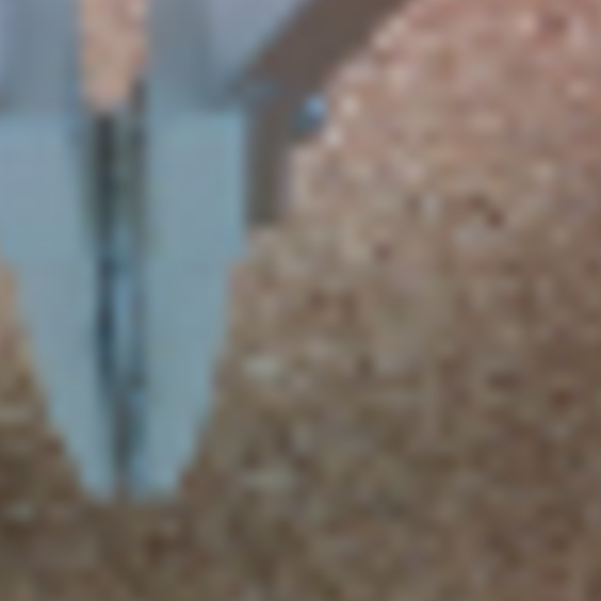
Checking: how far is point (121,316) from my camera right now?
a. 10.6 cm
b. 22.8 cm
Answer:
b. 22.8 cm
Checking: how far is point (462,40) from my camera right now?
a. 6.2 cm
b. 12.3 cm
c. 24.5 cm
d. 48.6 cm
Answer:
c. 24.5 cm
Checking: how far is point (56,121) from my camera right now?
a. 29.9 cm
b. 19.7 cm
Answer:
b. 19.7 cm
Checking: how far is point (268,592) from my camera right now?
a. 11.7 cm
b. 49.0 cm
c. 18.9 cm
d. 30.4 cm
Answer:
c. 18.9 cm
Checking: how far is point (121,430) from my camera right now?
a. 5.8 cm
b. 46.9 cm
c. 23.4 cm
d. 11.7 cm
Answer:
c. 23.4 cm
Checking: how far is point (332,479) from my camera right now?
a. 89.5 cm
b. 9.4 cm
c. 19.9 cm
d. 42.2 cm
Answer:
c. 19.9 cm
